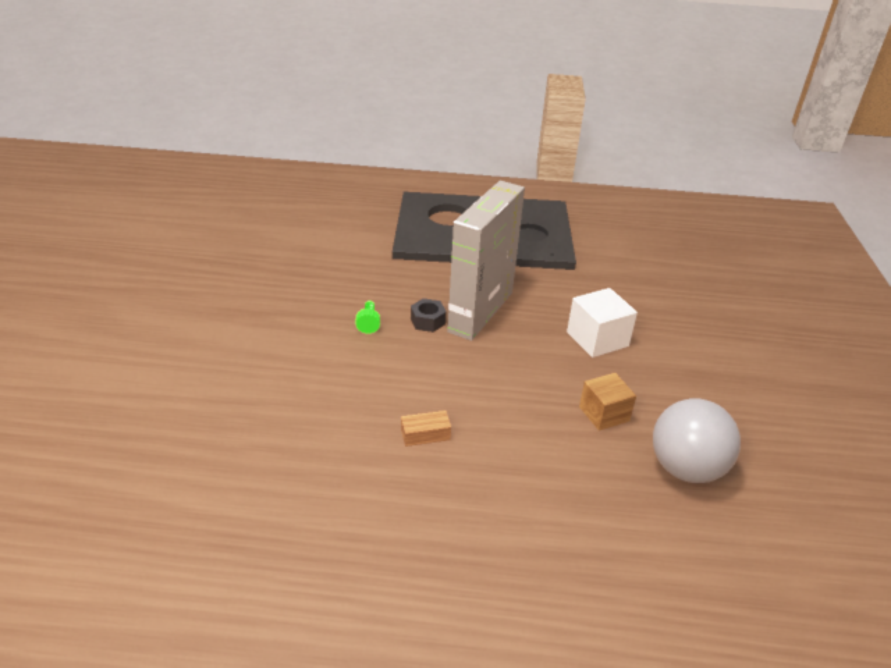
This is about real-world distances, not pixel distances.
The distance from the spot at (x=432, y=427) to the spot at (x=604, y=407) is 15 cm.
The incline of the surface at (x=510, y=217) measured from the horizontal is 90°.
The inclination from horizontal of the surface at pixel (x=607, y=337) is 90°.
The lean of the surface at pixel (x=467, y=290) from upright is 0°.
